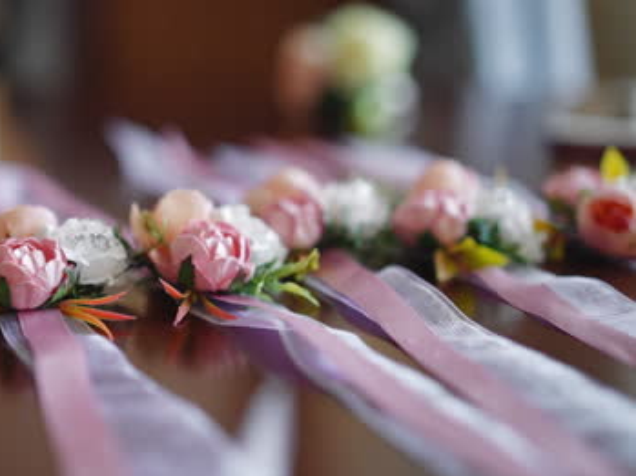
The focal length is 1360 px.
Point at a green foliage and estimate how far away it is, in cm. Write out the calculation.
Pixel: (279, 279)
Endpoints: (232, 290), (318, 267)
Size in the image = sqrt((318 - 232)**2 + (290 - 267)**2) = 89 px
Real size ~ 3.4 cm
Depth = focal length * real size / size in the image = 1360 * 3.4 / 89 = 52.0 cm
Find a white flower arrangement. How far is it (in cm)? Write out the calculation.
Pixel: (92, 248)
Endpoints: (62, 225), (123, 272)
Size in the image = sqrt((123 - 62)**2 + (272 - 225)**2) = 77 px
Real size ~ 2.9 cm
Depth = focal length * real size / size in the image = 1360 * 2.9 / 77 = 51.2 cm
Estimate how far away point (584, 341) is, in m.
0.48
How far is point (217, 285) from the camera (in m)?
0.51
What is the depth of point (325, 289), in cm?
54.1
